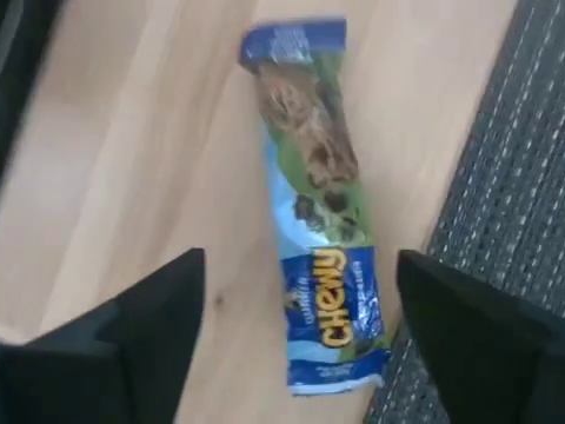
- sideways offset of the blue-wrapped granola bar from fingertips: right 0.008 m
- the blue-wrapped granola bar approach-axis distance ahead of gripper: 0.023 m
